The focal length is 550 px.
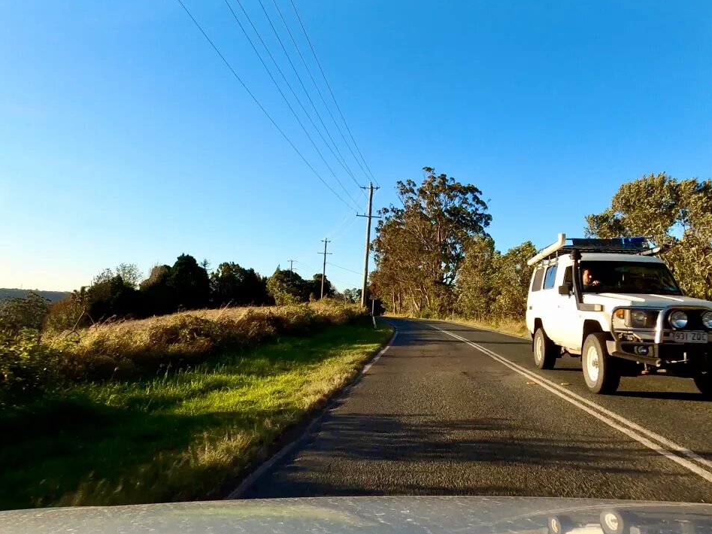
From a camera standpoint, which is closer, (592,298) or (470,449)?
(470,449)

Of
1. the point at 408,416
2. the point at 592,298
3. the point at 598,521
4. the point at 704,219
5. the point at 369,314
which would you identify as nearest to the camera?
the point at 598,521

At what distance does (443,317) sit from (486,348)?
4022 centimetres

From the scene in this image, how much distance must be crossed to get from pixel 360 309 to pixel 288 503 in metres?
35.2

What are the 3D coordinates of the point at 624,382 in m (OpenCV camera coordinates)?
(4.84, 2.08, 9.61)

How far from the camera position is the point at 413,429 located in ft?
21.0

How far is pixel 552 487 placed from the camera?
4.21 metres

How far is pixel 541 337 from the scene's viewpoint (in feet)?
38.1

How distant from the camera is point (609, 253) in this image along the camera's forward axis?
1041 cm

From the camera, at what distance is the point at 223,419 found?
277 inches

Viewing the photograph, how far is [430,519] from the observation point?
2.59 meters

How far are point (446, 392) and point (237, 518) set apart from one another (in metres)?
6.64

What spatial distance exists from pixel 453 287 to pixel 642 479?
52.9m

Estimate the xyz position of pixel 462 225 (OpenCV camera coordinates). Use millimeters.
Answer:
(10761, -4190, 54711)

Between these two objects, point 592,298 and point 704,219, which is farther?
point 704,219

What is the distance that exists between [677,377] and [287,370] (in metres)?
7.97

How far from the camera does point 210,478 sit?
184 inches

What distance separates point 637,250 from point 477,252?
122ft

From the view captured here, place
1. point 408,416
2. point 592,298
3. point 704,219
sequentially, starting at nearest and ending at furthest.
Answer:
point 408,416
point 592,298
point 704,219

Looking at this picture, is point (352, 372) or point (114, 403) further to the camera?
point (352, 372)

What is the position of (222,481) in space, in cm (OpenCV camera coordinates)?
(-110, 179, 470)

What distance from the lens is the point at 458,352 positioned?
15814 millimetres

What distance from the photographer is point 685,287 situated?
16094 millimetres
